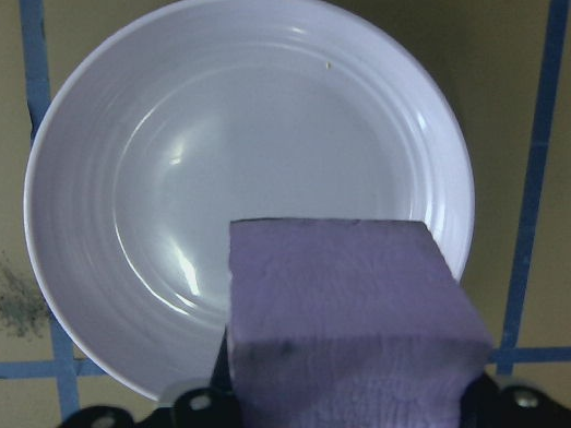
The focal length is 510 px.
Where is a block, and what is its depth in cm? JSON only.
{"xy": [352, 323], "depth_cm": 11.9}
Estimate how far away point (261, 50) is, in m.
0.226
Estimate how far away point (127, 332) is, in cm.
24.7
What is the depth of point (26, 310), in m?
0.255
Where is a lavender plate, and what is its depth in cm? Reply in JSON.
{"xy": [140, 188], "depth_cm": 24.0}
